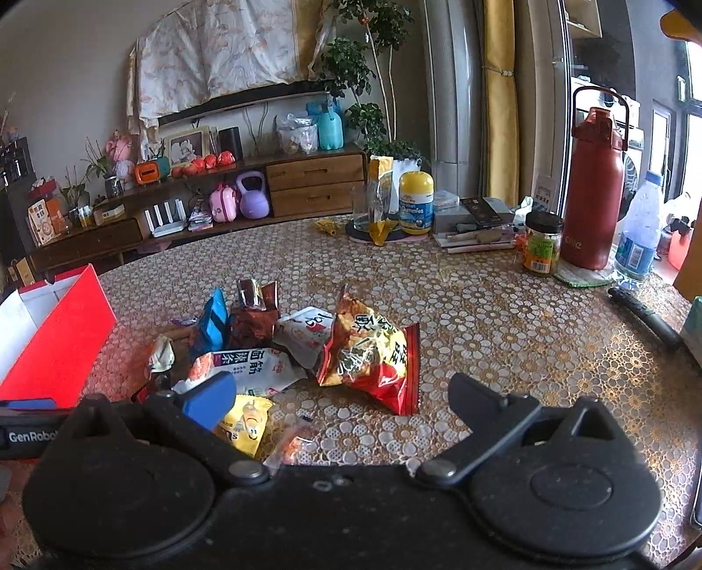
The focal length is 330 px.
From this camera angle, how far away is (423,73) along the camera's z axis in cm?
143.9

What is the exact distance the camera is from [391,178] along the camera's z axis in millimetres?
537

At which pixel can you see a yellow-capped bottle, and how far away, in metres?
(416,204), 0.530 metres

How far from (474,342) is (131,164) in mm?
2183

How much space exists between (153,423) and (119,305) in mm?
521

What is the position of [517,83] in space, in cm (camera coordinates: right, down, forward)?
(83.1, -103.7, 116.2)

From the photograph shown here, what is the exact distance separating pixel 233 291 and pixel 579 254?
55.0cm

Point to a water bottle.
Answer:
(638,233)

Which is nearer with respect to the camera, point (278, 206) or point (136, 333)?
point (136, 333)

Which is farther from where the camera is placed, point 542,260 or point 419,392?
point 542,260

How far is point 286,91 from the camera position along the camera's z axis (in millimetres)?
1536

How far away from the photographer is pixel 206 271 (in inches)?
20.99

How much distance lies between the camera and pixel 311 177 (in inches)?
62.12

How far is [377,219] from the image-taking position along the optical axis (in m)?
0.544

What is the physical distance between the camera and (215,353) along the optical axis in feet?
0.981

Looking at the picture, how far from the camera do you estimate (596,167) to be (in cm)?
35.3

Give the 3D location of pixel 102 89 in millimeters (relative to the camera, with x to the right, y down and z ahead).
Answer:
(-1593, -1379, 1355)

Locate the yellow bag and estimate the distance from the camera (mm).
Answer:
(245, 422), 239 mm

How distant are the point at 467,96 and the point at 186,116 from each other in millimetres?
1565

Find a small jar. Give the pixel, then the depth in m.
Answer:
(542,244), 0.401 m

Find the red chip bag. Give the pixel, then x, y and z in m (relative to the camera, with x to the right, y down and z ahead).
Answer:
(370, 354), at (0.020, 0.044, 0.257)

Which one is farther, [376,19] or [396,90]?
[396,90]

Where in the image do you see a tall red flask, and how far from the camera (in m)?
(592, 193), 0.376 m
